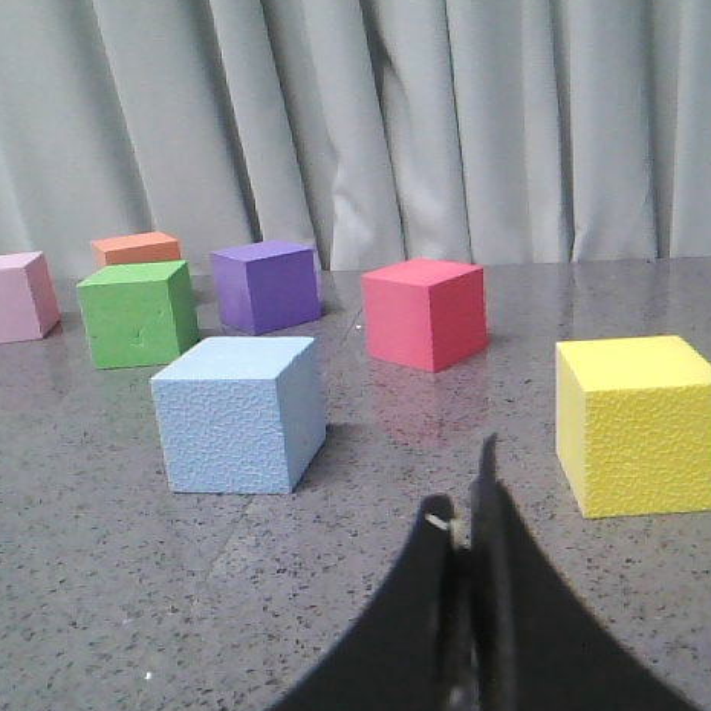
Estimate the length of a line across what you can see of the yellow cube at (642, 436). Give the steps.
True size ≈ 8.2 cm
Edges: (642, 337), (642, 514)
Size in pixels = 514 - 337 = 177 px
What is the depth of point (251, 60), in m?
0.724
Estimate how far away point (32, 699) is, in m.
0.241
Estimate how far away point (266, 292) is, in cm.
58.9
